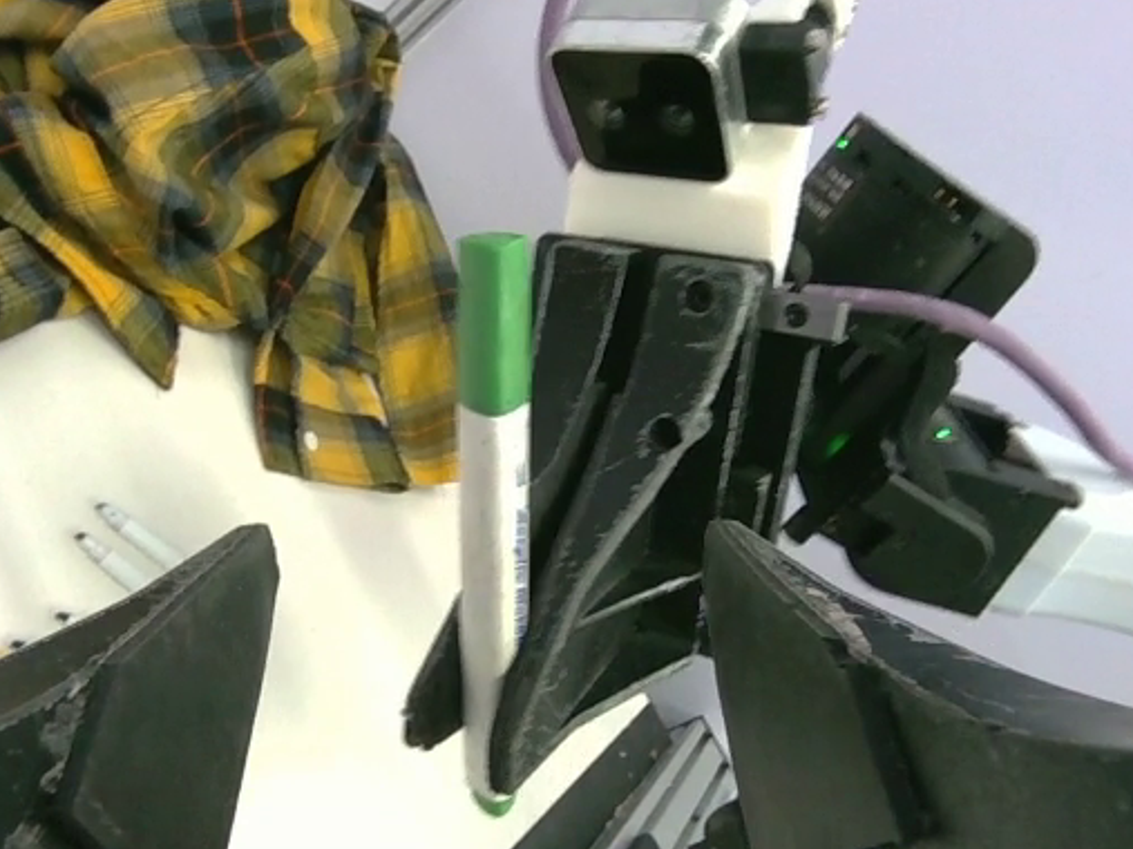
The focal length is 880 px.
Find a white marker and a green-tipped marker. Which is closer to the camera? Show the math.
White marker: at (112, 514), depth ≈ 38.9 cm
Green-tipped marker: at (494, 262), depth ≈ 14.2 cm
Compare the depths: 14.2 < 38.9
Closer: green-tipped marker
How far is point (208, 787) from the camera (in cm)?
11.2
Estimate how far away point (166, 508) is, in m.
0.42
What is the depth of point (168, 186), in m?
0.43
